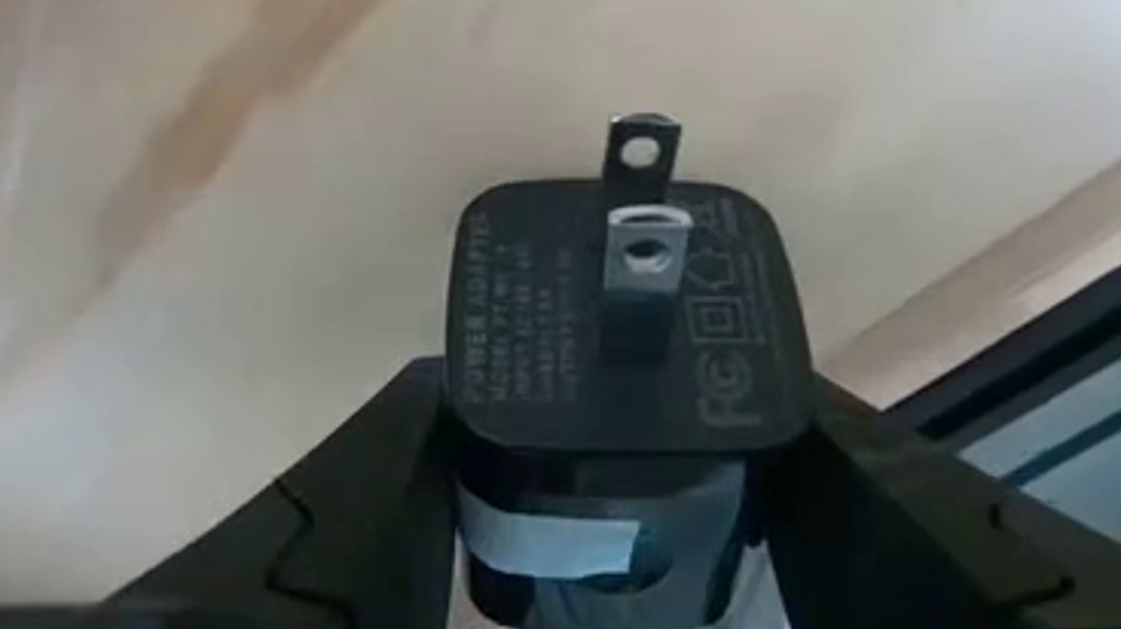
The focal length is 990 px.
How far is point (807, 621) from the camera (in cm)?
8.7
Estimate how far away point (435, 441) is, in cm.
8.6
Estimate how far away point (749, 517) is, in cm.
9.0
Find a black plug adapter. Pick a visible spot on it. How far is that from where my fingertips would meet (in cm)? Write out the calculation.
Where the fingertips would meet: at (610, 408), depth: about 11.0 cm
Black plug adapter: at (627, 340), depth: about 8.9 cm
Ahead = object depth - fingertip depth = 8.9 - 11.0 = -2.1 cm
Right of the fingertips: about 0.0 cm
Down from the fingertips: about -1.0 cm
Total distance = sqrt(ahead^2 + right^2 + down^2) = sqrt((-2.1)^2 + 0.0^2 + (-1.0)^2) = 2.3 cm
